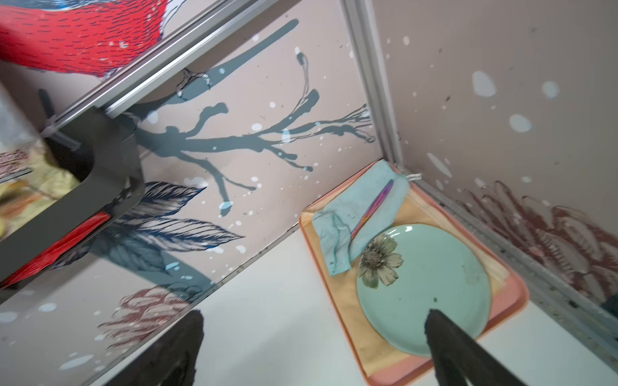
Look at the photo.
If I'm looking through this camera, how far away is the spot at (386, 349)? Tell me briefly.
Roughly 33.7 cm from the viewpoint.
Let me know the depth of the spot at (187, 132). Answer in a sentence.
Its depth is about 41.3 cm.
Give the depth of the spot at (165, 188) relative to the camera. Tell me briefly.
Roughly 45.0 cm.
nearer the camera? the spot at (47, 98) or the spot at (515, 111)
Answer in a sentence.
The spot at (515, 111) is nearer the lens.
